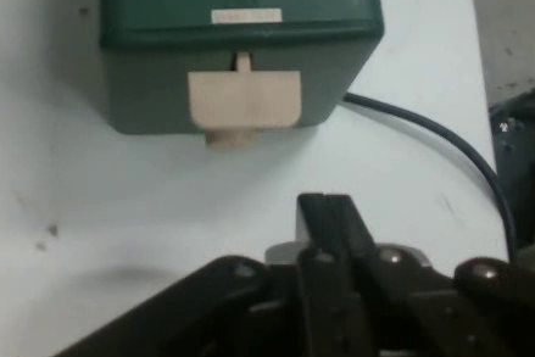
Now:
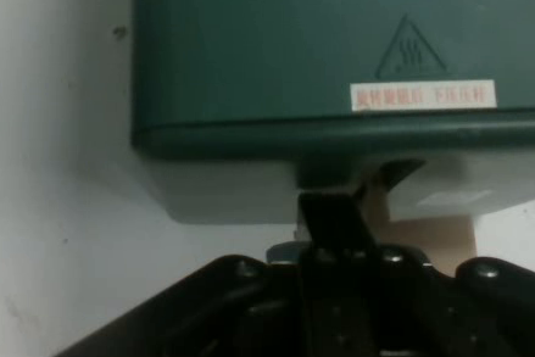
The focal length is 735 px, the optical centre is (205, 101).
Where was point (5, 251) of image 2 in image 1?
[10, 159]
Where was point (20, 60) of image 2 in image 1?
[12, 32]
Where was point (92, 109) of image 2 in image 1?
[65, 64]
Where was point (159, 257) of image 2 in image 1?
[116, 158]
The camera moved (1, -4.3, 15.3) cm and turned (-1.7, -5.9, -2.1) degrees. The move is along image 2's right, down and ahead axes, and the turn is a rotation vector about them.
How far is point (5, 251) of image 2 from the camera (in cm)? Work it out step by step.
In image 1: (10, 159)
Lens distortion: small
Corrected for the turn = (10, 159) rotated by (1.7, 5.9, 2.1) degrees = (88, 130)
Parallax in y = 130 - 251 = -121 px
Pixels from centre = 130 - 101 = 29 px
Depth = (focal length * move down - pixels from centre * move ahead) / parallax = (735 * (-4.3) - 29 * 15.3) / (-121) = (-3160.5 - 443.7) / (-121) = -3604.2 / (-121) = 29.8 cm
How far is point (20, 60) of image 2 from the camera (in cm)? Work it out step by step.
In image 1: (12, 32)
Lens distortion: small
Corrected for the turn = (12, 32) rotated by (1.7, 5.9, 2.1) degrees = (94, 6)
Parallax in x = 94 - 20 = 74 px
Pixels from centre = 94 - 205 = -111 px
Depth = (focal length * move right - pixels from centre * move ahead) / parallax = (735 * 1 - (-111) * 15.3) / 74 = (735 - (-1698.3)) / 74 = 2433.3 / 74 = 32.9 cm
